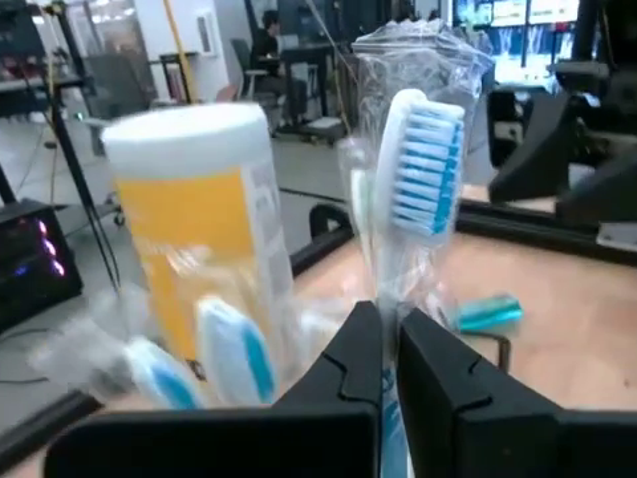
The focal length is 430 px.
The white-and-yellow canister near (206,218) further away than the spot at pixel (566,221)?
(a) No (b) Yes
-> b
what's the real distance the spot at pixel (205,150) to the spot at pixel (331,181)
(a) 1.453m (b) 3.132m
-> b
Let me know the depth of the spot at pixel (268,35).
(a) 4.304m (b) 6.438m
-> a
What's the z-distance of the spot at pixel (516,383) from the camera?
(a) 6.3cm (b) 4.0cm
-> a
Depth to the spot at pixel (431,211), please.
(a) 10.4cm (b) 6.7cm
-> a
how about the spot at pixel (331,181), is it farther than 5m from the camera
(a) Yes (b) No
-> b
